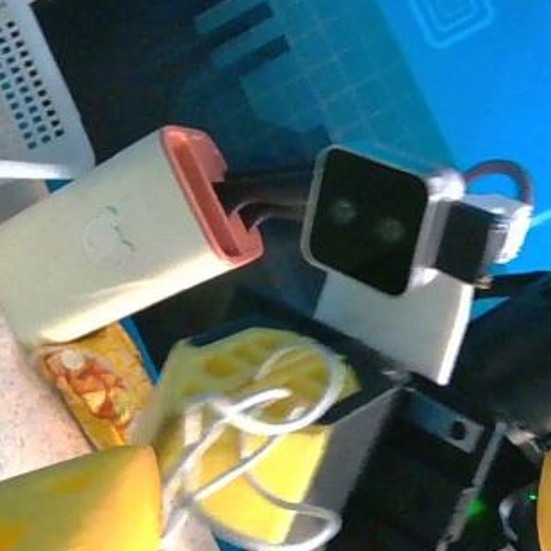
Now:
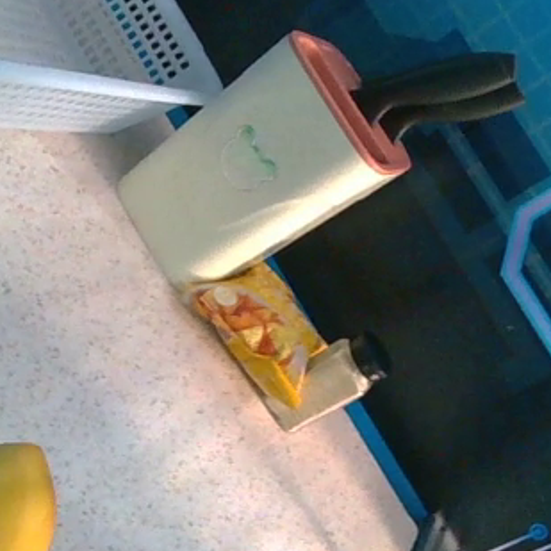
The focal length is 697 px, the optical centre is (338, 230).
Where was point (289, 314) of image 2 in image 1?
[134, 379]
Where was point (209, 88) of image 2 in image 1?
[81, 161]
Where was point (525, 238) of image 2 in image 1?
hidden
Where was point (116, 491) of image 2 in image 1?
out of view
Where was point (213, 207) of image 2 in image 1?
[69, 277]
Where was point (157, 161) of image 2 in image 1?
[20, 225]
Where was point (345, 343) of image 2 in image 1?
hidden
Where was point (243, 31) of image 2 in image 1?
[124, 93]
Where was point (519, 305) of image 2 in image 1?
hidden
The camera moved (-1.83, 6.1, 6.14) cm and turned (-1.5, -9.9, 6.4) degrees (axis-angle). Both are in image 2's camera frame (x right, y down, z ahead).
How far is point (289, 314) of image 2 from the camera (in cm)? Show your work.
Same point in image 1: (134, 379)
Lens distortion: small
Corrected for the turn = (134, 379) rotated by (1.5, 9.9, -6.4) degrees = (276, 370)
Parallax in y = 370 - 314 = 56 px
Pixels from centre = 370 - 230 = 140 px
Depth = (focal length × move down - pixels from centre × move ahead) / parallax = (697 × 6.1 - 140 × 6.14) / 56 = (4251.7 - 859.6) / 56 = 3392.1 / 56 = 60.6 cm
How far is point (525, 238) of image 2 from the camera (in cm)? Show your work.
Same point in image 1: hidden, so can't triangulate
Depth ≈ 69.2 cm
